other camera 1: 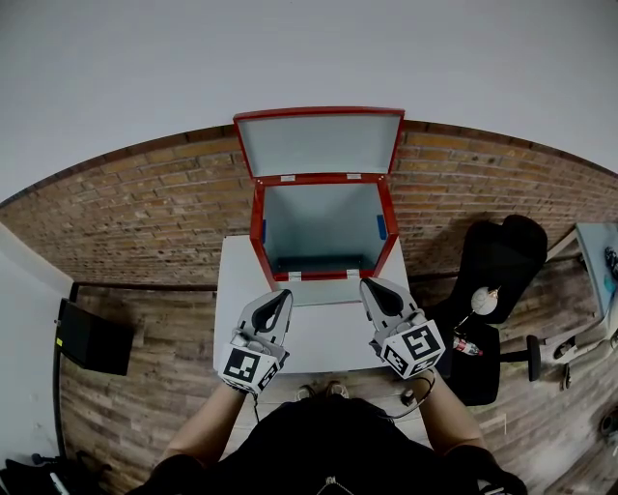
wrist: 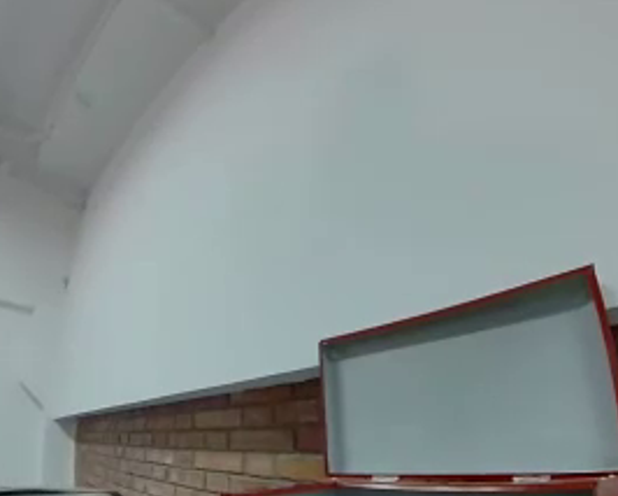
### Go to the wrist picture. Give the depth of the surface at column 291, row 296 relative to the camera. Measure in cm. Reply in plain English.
The depth is 60.7 centimetres.

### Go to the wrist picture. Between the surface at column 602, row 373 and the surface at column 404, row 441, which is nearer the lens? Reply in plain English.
Should be the surface at column 602, row 373.

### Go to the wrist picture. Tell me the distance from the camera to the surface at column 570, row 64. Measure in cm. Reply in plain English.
It's 41.2 centimetres away.

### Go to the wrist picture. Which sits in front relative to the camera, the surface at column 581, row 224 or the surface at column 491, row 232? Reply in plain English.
The surface at column 581, row 224 is in front.

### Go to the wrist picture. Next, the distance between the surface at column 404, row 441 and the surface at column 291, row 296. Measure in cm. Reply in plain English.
Straight line: 31.6 centimetres.

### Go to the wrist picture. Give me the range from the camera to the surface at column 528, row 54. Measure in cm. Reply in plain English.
Maybe 46.4 centimetres.

